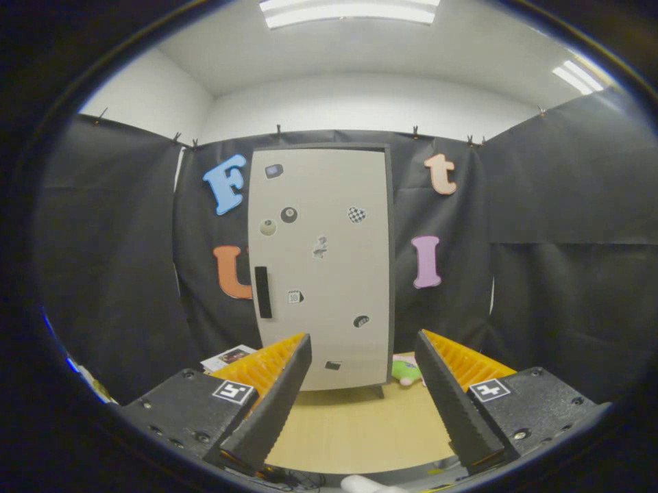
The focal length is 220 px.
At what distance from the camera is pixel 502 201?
3.085ft

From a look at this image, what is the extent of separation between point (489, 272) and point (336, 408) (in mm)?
1116

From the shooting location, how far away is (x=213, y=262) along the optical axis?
106.9 cm

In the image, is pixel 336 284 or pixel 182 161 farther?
pixel 182 161

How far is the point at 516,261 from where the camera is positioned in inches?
33.73

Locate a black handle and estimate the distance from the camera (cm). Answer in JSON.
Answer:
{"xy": [262, 292], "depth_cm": 45.1}

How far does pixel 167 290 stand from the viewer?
960 millimetres

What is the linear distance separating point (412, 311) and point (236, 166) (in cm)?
130.4

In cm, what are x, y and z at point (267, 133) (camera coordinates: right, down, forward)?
(-37.0, -73.7, 110.4)

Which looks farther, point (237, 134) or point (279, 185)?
point (237, 134)

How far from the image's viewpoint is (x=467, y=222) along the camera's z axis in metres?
1.059

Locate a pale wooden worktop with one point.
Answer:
(358, 428)

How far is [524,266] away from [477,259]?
0.287m

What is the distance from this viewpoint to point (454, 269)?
1.050 metres

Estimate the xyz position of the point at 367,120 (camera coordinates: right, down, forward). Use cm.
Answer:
(20.0, -87.1, 113.8)

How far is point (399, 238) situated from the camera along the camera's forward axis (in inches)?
42.21

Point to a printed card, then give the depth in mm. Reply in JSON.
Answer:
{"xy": [227, 356], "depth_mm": 701}

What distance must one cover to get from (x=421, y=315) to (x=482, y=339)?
1.611 feet

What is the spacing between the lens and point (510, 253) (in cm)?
89.5

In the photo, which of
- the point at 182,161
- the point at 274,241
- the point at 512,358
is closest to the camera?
the point at 274,241
